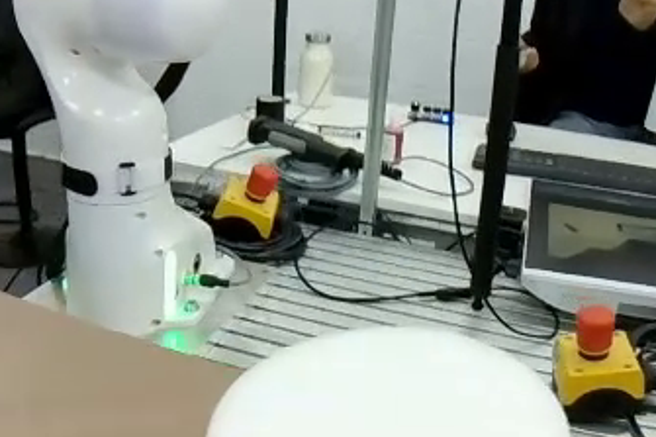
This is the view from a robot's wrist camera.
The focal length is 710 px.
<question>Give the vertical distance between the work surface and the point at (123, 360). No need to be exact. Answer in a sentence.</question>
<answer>Relative to the work surface, the height of the point at (123, 360) is 0 millimeters.</answer>
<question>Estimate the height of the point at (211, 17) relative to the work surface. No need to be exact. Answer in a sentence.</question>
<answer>Relative to the work surface, the height of the point at (211, 17) is 203 millimeters.</answer>
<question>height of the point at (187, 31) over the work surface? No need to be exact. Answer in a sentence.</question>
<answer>The point at (187, 31) is 192 millimeters above the work surface.</answer>
